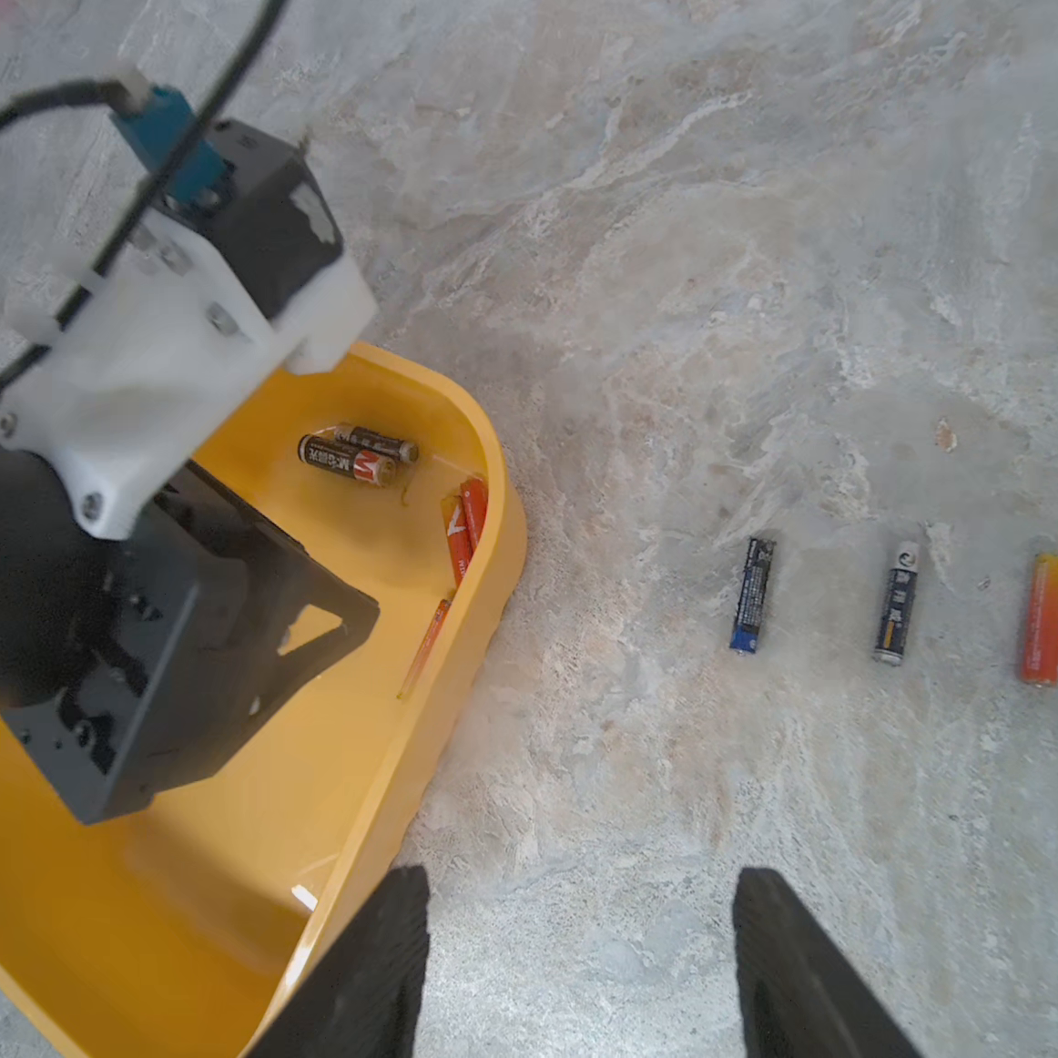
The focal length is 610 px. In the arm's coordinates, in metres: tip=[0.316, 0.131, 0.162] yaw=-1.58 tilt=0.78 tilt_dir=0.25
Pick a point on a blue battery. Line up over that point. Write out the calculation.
Blue battery: at (747, 623)
Going straight down, the gripper lands at: (678, 797)
Offset right in the picture ≈ 0.029 m
Offset up in the picture ≈ 0.060 m
Picture right, in the arm's axes = (cos(yaw), sin(yaw)) = (cos(-1.58), sin(-1.58)) = (-0.009, -1.000)
Picture up, in the arm's axes = (-sin(yaw), cos(yaw)) = (1.000, -0.009)
Move = offset right * picture right + offset up * picture up = 0.029 * (-0.009, -1.000) + 0.060 * (1.000, -0.009) = (0.060, -0.030) m
Goal = tip + move = (0.316, 0.131) + (0.060, -0.030) = (0.376, 0.101) m
Distance to move = sqrt(0.060^2 + (-0.030)^2) = 0.067 m
Lined up before moving (within 0.02 m)? 0.067 >= 0.02, so no
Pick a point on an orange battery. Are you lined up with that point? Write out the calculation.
Orange battery: at (1039, 668)
Going straight down, the gripper lands at: (678, 797)
Offset right in the picture ≈ 0.126 m
Offset up in the picture ≈ 0.043 m
Picture right, in the arm's axes = (cos(yaw), sin(yaw)) = (cos(-1.58), sin(-1.58)) = (-0.009, -1.000)
Picture up, in the arm's axes = (-sin(yaw), cos(yaw)) = (1.000, -0.009)
Move = offset right * picture right + offset up * picture up = 0.126 * (-0.009, -1.000) + 0.043 * (1.000, -0.009) = (0.042, -0.126) m
Goal = tip + move = (0.316, 0.131) + (0.042, -0.126) = (0.358, 0.005) m
Distance to move = sqrt(0.042^2 + (-0.126)^2) = 0.133 m
Lined up (within 0.02 m)? 0.133 >= 0.02, so no
